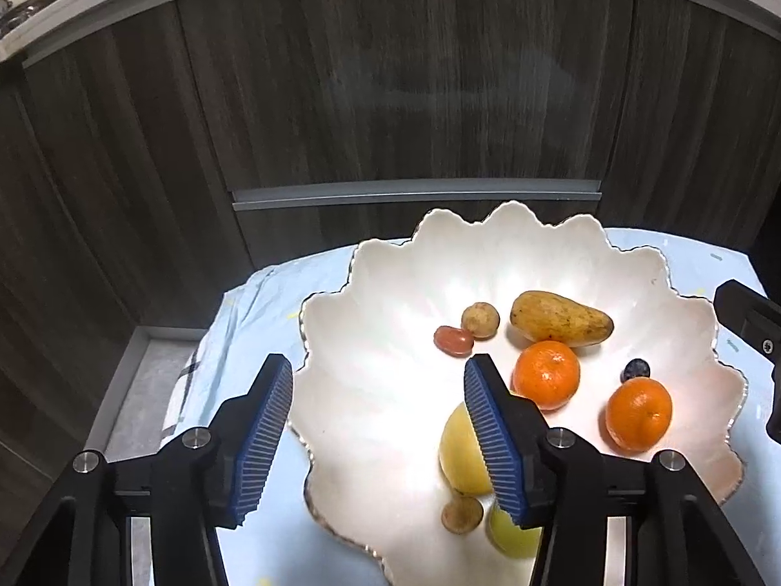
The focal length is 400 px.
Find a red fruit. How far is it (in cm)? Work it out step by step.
Location: (453, 339)
Opposite edges: (433, 336), (473, 347)
Span in pixels = √((473 - 433)² + (347 - 336)²) = 41 px
Physical span ≈ 3.0 cm
Distance = focal length × physical span / span in pixels = 400 × 3.0 / 41 = 29.3 cm
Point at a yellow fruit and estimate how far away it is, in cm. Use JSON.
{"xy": [462, 452], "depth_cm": 18.1}
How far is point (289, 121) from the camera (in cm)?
50.3
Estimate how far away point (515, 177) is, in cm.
54.6
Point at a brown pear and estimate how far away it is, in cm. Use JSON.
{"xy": [562, 317], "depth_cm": 23.7}
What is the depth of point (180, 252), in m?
0.675
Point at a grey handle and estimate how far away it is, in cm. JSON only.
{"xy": [415, 197], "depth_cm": 56.7}
